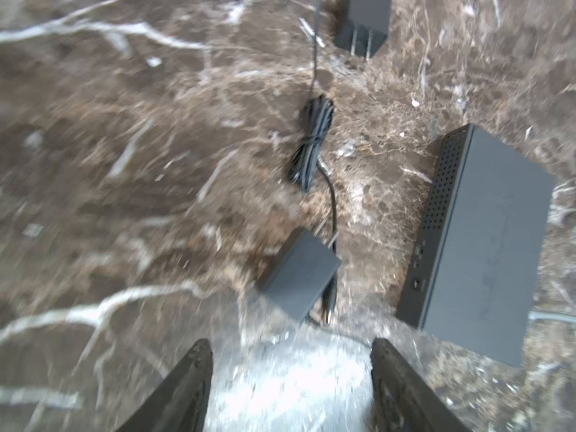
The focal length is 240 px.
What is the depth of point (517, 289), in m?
0.196
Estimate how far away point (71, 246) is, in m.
0.145
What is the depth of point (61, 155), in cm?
14.6
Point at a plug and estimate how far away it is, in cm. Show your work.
Pixel: (365, 15)
Edges: (339, 20), (388, 32)
Size in pixels = √((388 − 339)² + (32 − 20)²) = 50 px
True size ≈ 3.7 cm
Depth = focal length × true size / size in pixels = 240 × 3.7 / 50 = 17.8 cm
